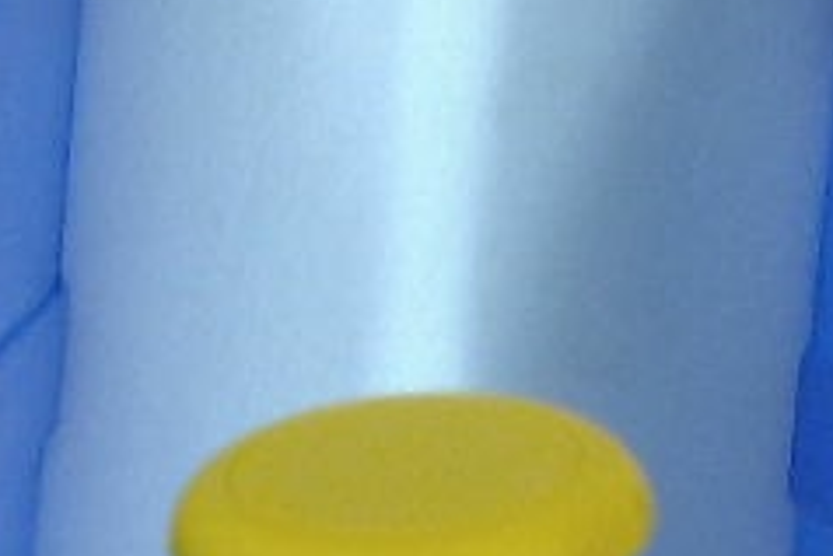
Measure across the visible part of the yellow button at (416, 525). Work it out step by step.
True size ≈ 4.4 cm
Endpoints: (172, 551), (653, 500)
Apparent size = √((653 - 172)² + (551 - 500)²) = 484 px
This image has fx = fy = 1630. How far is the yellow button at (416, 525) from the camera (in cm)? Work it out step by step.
Depth = focal length × true size / apparent size = 1630 × 4.4 / 484 = 14.8 cm
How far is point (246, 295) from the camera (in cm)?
37.0
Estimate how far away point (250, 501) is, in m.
0.147
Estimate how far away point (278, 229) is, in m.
0.369
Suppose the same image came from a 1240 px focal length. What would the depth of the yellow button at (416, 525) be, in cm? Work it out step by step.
Depth = focal length × true size / apparent size = 1240 × 4.4 / 484 = 11.3 cm
